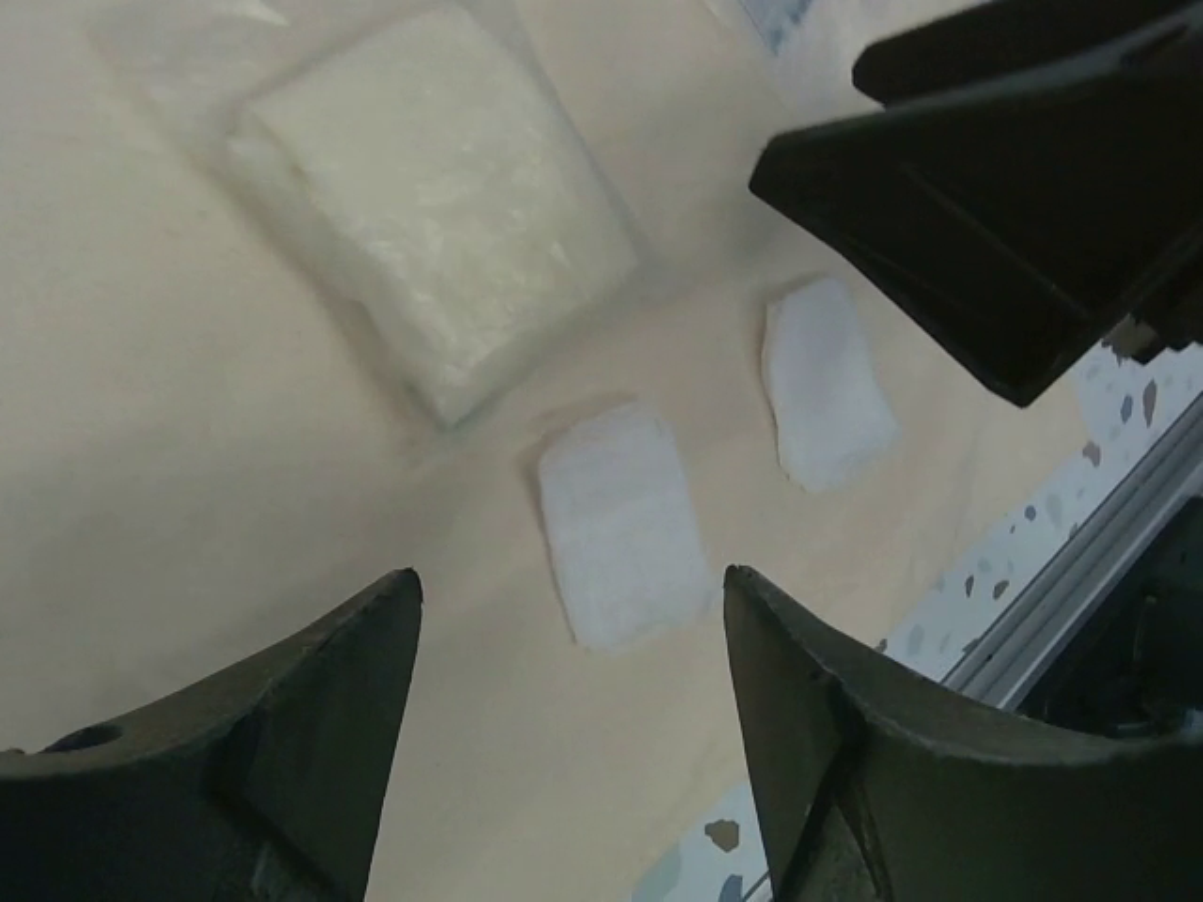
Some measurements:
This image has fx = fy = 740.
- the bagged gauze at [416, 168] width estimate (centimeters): 8.5
